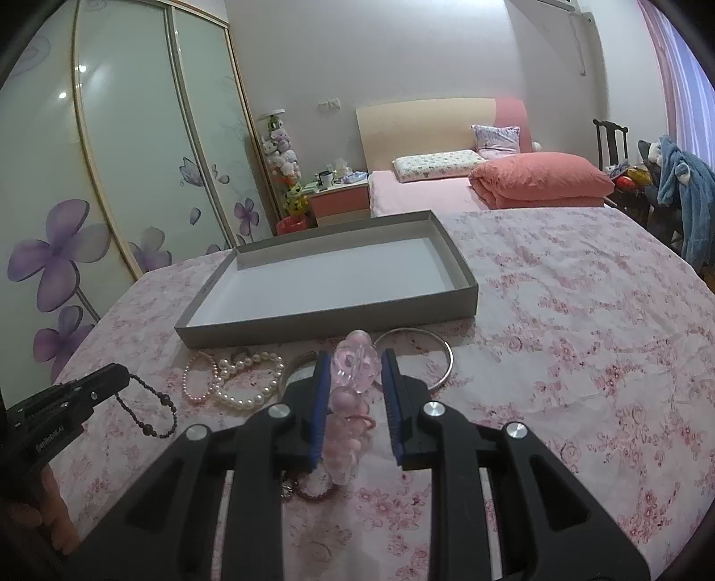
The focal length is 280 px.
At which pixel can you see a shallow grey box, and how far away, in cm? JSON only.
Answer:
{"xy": [322, 324], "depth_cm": 24.8}

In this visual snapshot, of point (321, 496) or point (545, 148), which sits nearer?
point (321, 496)

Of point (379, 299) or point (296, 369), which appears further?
point (379, 299)

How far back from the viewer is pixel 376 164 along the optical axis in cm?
205.9

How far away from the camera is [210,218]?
1448 mm

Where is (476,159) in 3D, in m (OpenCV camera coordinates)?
(0.846, -0.926, 1.639)

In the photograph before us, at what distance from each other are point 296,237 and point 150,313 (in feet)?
0.98

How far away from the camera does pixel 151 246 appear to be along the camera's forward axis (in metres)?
0.97

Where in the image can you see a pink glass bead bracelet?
[353, 371]

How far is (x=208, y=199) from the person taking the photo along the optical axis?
1437 millimetres

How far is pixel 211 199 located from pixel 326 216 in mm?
912

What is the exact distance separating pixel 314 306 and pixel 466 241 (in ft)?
0.75

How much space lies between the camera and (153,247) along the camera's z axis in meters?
0.99

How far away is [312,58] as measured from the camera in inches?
63.36

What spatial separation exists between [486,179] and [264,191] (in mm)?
1772

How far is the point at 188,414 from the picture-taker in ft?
0.67

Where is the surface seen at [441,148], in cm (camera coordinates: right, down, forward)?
(68.9, -115.7, 193.5)

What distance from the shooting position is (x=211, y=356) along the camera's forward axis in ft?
0.87

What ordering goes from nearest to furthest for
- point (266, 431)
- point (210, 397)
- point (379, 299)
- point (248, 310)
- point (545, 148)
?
point (266, 431) < point (210, 397) < point (379, 299) < point (248, 310) < point (545, 148)
